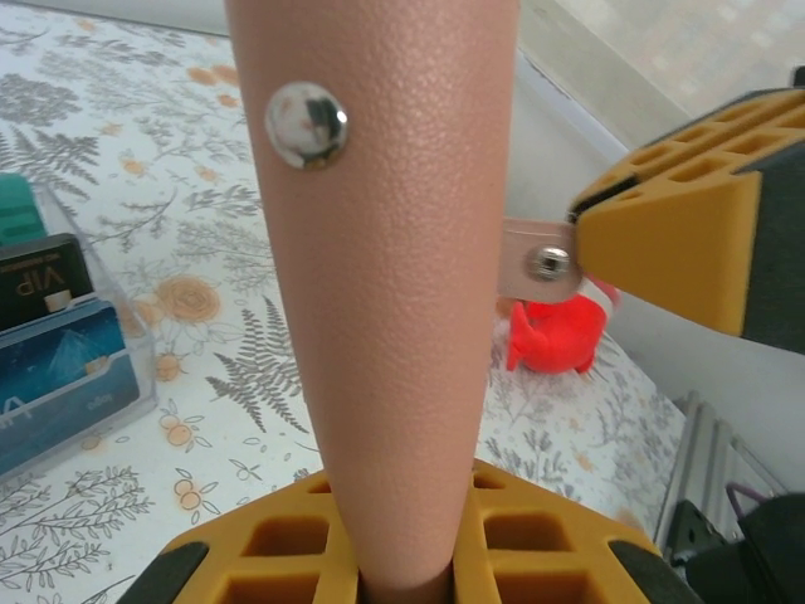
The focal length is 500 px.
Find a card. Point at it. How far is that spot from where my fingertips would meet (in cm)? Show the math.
Where the fingertips would meet: at (407, 486), depth ≈ 9.3 cm
Card: at (43, 271), depth ≈ 23.4 cm
Forward = object depth − fingertip depth = 23.4 − 9.3 = 14.1 cm
Right of the fingertips ≈ -17.1 cm
Down from the fingertips ≈ -5.0 cm
Straight-line distance = √(forward² + right² + down²) = √(14.1² + (-17.1)² + (-5.0)²) = 22.7 cm
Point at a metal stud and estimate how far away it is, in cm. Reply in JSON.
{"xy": [306, 118], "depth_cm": 3.9}
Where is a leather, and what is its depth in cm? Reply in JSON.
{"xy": [384, 235], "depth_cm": 4.2}
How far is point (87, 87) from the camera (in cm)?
41.2
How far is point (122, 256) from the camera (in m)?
0.328
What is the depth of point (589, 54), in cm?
66.2
